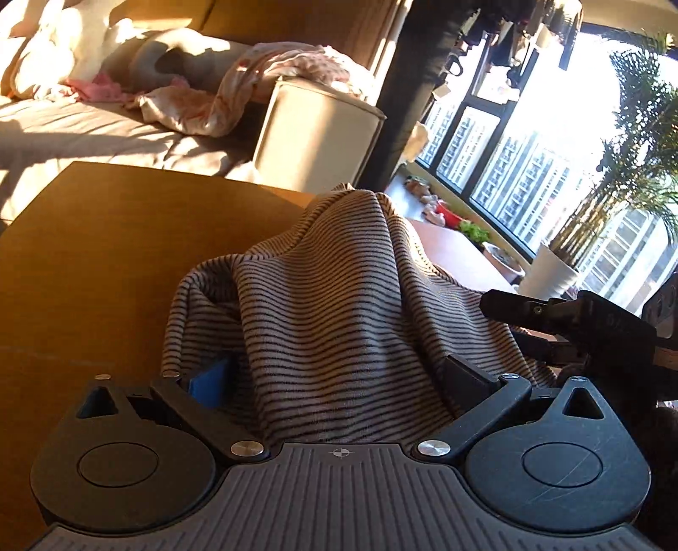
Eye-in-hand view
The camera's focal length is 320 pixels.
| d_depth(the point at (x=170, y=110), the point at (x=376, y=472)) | 0.547 m. |
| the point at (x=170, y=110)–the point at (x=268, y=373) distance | 0.757 m. |
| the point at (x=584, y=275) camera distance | 1.661 m. |
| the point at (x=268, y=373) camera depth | 0.111 m. |
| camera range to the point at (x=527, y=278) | 1.673 m. |
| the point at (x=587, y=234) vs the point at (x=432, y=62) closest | The point at (x=432, y=62). |
